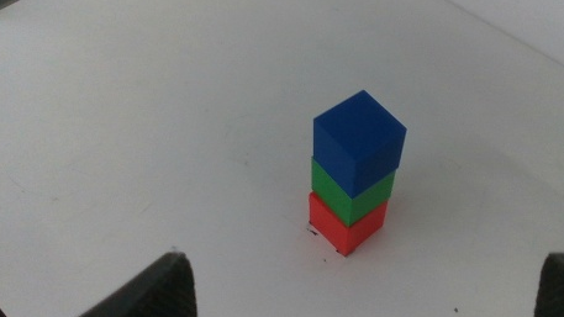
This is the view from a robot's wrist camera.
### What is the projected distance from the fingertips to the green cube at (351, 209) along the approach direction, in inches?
Roughly 12 inches ahead of the tips.

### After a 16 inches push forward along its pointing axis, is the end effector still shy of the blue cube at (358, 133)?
no

